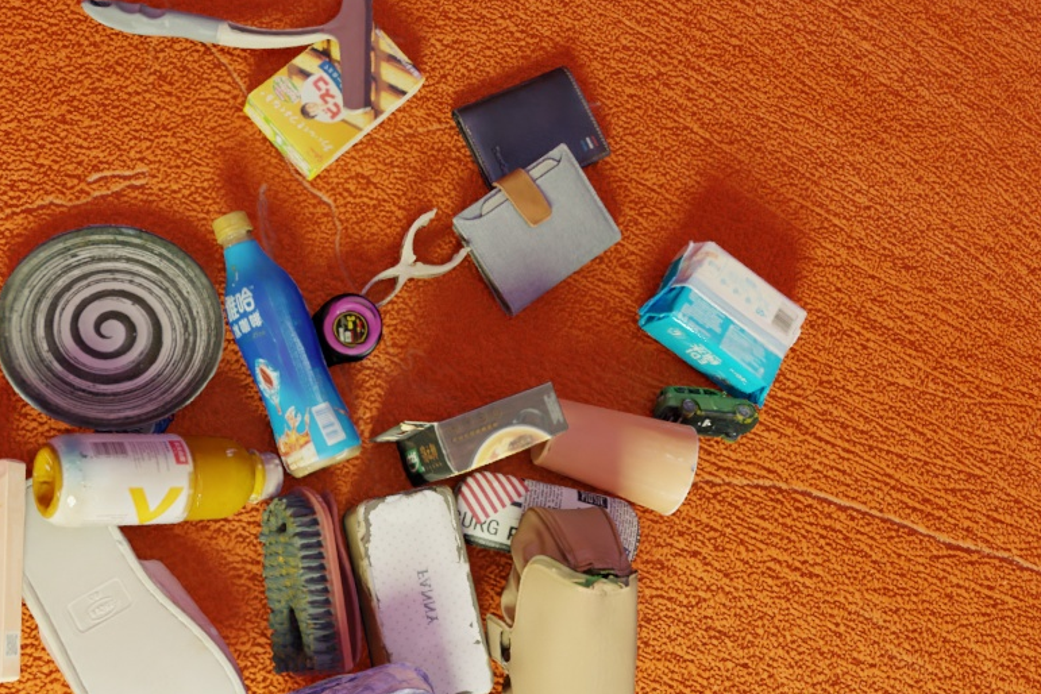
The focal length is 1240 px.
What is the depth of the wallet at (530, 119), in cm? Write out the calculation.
Endpoints: (473, 157), (591, 110)
True size ≈ 11.4 cm
Apparent size = √((591 - 473)² + (157 - 110)²) = 127 px
Distance from the camera = focal length · true size / apparent size = 1240 · 11.4 / 127 = 111.3 cm
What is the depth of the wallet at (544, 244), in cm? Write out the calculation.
Endpoints: (478, 270), (596, 192)
True size ≈ 12.4 cm
Apparent size = √((596 - 478)² + (270 - 192)²) = 141 px
Distance from the camera = focal length · true size / apparent size = 1240 · 12.4 / 141 = 109.0 cm
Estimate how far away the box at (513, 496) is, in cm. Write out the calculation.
Endpoints: (457, 505), (639, 534)
True size ≈ 15.3 cm
Apparent size = √((639 - 457)² + (534 - 505)²) = 184 px
Distance from the camera = focal length · true size / apparent size = 1240 · 15.3 / 184 = 103.1 cm
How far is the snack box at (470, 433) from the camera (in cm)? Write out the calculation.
Endpoints: (374, 441), (555, 393)
True size ≈ 15.0 cm
Apparent size = √((555 - 374)² + (441 - 393)²) = 187 px
Distance from the camera = focal length · true size / apparent size = 1240 · 15.0 / 187 = 99.5 cm
